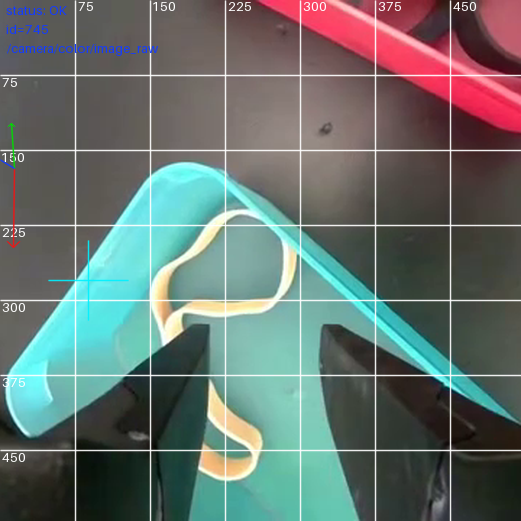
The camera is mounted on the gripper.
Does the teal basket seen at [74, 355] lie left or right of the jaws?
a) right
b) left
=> b) left
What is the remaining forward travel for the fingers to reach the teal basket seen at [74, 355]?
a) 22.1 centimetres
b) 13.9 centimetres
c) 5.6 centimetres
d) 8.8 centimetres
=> d) 8.8 centimetres
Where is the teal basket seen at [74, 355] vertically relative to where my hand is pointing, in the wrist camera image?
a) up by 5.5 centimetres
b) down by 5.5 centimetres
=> b) down by 5.5 centimetres
